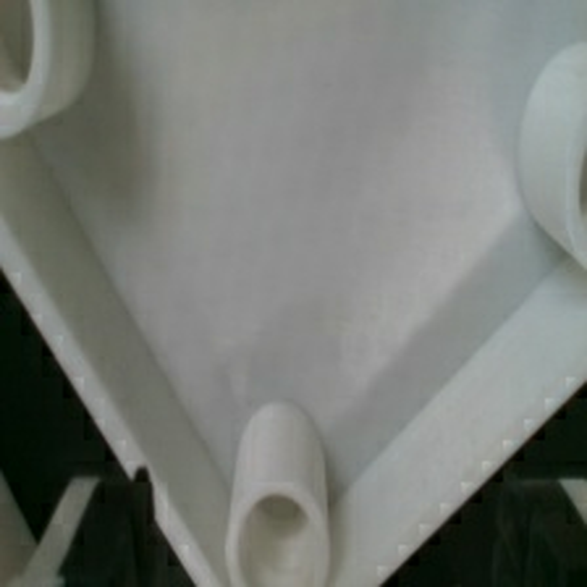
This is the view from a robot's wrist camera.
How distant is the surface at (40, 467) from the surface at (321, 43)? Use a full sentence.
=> The surface at (321, 43) and the surface at (40, 467) sit about 12.2 cm from each other.
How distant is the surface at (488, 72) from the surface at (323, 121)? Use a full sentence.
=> The surface at (323, 121) and the surface at (488, 72) sit about 4.8 cm from each other.
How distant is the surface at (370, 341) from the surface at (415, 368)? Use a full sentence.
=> The surface at (415, 368) and the surface at (370, 341) sit about 1.6 cm from each other.
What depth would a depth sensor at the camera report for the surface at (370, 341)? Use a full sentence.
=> The distance between the lens and the surface at (370, 341) is 13.7 cm.
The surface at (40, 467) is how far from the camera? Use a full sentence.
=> The surface at (40, 467) has a depth from the camera of 14.2 cm.
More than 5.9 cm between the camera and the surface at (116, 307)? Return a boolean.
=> True
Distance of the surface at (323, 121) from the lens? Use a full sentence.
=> The surface at (323, 121) sits 12.3 cm from the camera.
